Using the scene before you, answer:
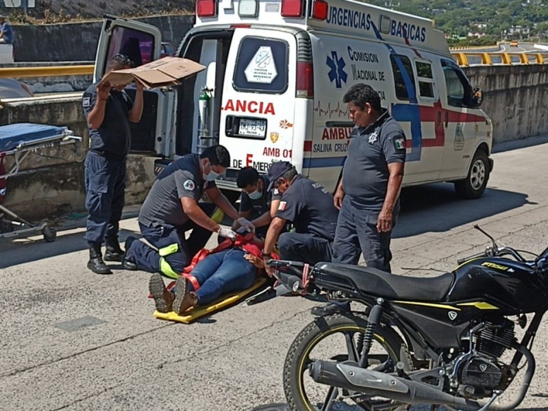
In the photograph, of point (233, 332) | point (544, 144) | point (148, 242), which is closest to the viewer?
point (233, 332)

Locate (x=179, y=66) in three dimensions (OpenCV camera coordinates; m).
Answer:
(-0.82, -1.21, 6.96)

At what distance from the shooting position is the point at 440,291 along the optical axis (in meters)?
3.96

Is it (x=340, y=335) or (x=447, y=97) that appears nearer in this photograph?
(x=340, y=335)

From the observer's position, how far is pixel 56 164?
8.86m

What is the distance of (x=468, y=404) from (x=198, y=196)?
3.33m

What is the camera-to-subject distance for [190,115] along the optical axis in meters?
8.88

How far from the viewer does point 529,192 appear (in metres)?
12.2

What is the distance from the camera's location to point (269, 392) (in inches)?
182

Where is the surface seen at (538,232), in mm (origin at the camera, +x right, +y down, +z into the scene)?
(3059, 313, 9266)

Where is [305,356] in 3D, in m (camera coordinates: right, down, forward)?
(0.16, 0.75, 3.96)

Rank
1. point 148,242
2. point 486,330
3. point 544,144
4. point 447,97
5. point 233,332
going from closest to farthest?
1. point 486,330
2. point 233,332
3. point 148,242
4. point 447,97
5. point 544,144

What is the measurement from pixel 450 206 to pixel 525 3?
61.2 meters

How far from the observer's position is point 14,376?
475 centimetres

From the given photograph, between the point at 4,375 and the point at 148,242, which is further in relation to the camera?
the point at 148,242

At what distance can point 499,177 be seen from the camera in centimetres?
1351

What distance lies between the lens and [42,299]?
622cm

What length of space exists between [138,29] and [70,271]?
8.65 feet

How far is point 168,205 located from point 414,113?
13.1 ft

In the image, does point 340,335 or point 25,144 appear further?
point 25,144

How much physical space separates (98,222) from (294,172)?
1.76m

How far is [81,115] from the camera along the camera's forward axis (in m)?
9.10

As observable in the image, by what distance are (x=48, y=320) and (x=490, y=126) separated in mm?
7650
